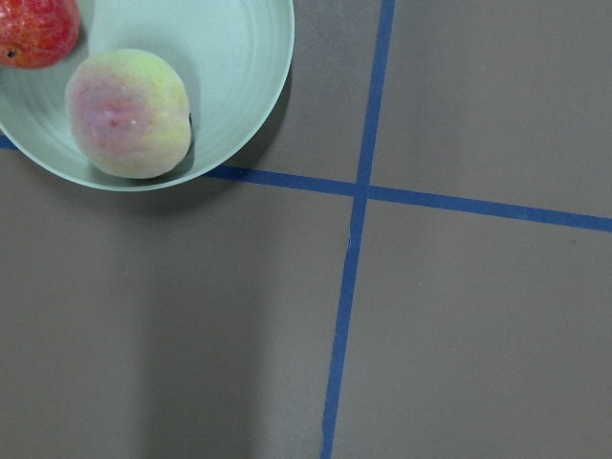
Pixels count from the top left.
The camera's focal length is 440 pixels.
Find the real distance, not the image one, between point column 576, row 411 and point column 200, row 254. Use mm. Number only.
317
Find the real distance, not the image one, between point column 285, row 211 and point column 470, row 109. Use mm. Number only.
163
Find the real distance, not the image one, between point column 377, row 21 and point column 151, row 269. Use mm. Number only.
258
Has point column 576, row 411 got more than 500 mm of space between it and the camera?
No.
